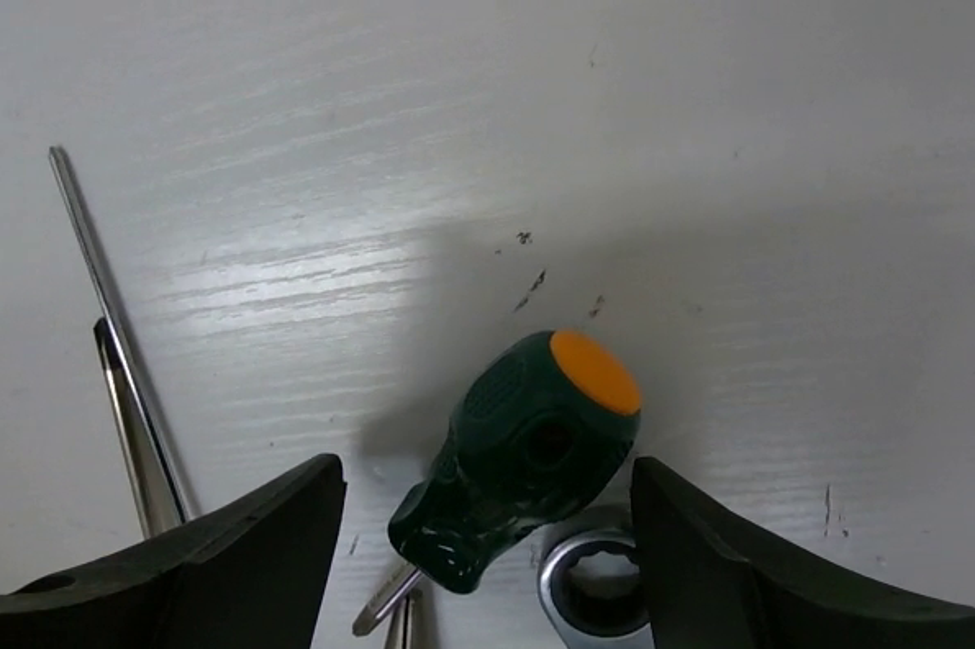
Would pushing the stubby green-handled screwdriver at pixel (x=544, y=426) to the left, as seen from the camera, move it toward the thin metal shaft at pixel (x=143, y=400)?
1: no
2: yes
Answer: 2
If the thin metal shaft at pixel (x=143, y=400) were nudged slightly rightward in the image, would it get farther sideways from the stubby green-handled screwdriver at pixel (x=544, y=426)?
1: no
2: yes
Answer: 1
